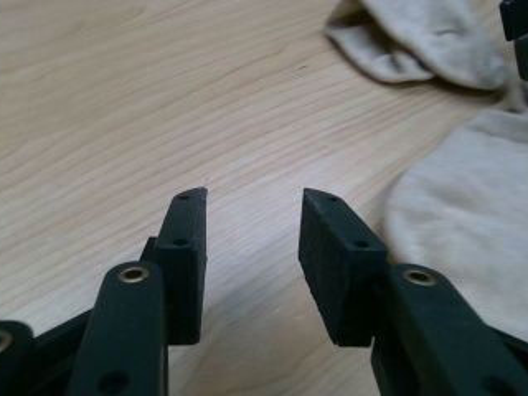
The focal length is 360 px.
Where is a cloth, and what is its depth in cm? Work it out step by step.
Position in the image: (410, 40)
Opposite edges: (325, 33), (493, 46)
Apparent size = sqrt((493 - 325)^2 + (46 - 33)^2) = 169 px
Real size ≈ 9.8 cm
Distance = focal length * real size / apparent size = 360 * 9.8 / 169 = 20.9 cm
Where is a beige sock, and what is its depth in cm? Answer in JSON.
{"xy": [477, 208], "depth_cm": 14.7}
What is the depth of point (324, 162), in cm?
16.4
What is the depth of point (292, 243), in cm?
13.8
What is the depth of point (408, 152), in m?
0.169
